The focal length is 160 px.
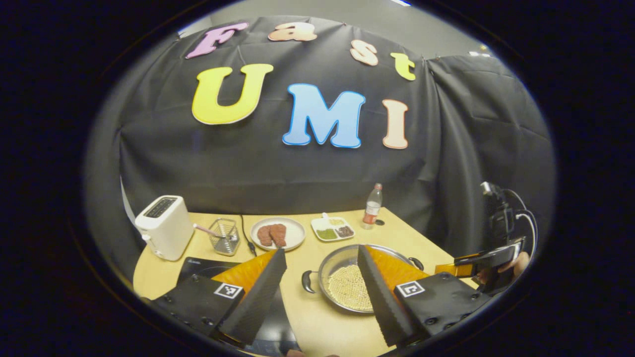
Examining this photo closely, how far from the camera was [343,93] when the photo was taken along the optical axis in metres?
0.54

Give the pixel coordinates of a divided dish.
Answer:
(332, 229)

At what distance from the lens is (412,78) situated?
0.53m

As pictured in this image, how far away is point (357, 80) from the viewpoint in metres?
0.54

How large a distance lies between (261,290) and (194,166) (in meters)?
0.64

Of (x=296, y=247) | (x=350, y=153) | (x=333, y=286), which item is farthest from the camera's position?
(x=350, y=153)

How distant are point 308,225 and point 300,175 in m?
0.23

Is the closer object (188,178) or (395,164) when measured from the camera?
(188,178)

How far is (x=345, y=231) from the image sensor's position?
57.9cm

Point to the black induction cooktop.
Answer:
[198,267]

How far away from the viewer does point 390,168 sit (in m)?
0.70

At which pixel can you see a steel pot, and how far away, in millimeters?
(337, 255), 373 millimeters

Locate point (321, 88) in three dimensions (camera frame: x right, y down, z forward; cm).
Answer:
(1.6, -40.3, 52.4)

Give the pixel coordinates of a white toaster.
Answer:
(163, 225)

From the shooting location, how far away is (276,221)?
60.7cm

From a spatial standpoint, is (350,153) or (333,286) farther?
(350,153)

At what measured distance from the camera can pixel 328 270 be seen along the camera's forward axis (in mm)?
335

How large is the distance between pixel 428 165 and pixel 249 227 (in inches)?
37.90

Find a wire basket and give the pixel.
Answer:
(224, 237)

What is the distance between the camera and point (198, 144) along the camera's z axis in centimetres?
47.2

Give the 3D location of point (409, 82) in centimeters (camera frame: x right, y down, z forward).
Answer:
(45.4, -54.5, 54.6)

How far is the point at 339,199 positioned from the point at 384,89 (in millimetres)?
627
